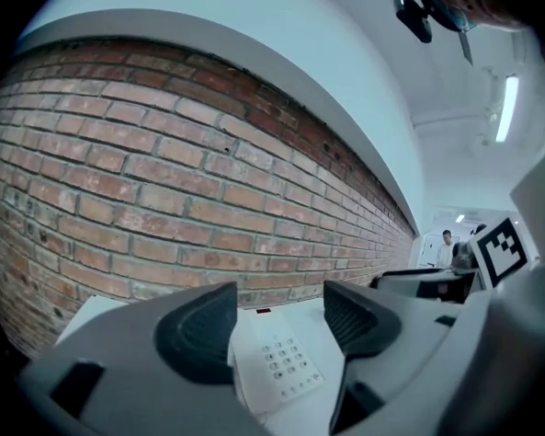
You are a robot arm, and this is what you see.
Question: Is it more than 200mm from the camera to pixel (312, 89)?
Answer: yes

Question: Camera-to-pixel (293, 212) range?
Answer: 437mm

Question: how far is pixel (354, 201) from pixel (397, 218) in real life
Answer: 955mm

